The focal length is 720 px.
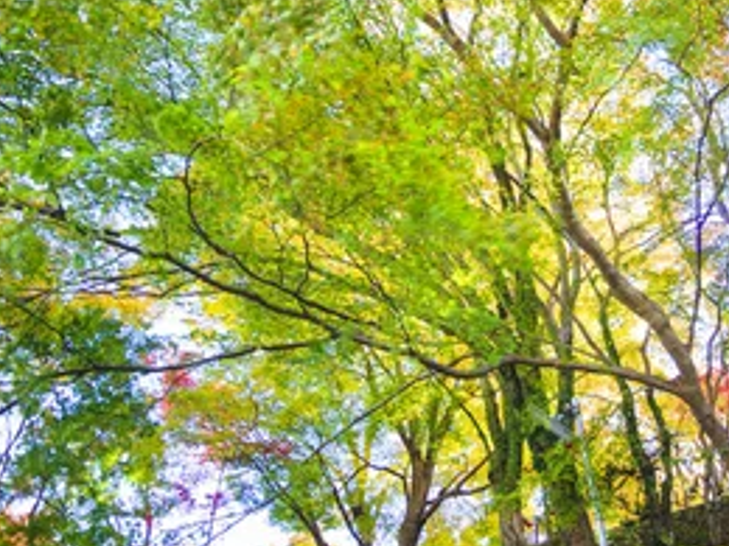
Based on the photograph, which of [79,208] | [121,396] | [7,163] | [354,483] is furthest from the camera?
[354,483]

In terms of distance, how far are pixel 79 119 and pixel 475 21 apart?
2.97 meters

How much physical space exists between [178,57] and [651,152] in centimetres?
491

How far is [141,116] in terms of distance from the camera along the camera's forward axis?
14.0 ft

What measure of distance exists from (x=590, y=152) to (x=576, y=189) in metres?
1.50

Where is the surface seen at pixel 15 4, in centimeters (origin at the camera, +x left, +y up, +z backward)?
(199, 158, -434)

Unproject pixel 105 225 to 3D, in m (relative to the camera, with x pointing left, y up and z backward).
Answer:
(1.57, 0.32, -4.67)

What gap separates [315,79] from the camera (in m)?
4.00

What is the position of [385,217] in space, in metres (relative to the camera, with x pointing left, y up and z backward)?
(-0.18, 0.43, -5.27)

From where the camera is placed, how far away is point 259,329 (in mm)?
6521

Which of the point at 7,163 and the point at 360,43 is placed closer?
the point at 7,163

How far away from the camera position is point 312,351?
5.49 m

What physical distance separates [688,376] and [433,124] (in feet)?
9.86

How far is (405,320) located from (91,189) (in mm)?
2390

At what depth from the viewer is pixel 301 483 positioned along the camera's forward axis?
39.6 ft

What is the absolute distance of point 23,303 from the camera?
5526 mm

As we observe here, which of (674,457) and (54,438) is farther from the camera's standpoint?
(674,457)

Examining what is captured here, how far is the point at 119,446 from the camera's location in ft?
20.0

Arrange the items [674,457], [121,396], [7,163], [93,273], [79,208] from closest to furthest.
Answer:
[7,163] → [79,208] → [93,273] → [121,396] → [674,457]

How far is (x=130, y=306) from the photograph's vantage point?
9133 mm

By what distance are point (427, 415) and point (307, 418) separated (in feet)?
11.5

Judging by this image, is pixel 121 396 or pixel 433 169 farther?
pixel 121 396

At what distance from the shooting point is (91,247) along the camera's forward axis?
14.6 feet
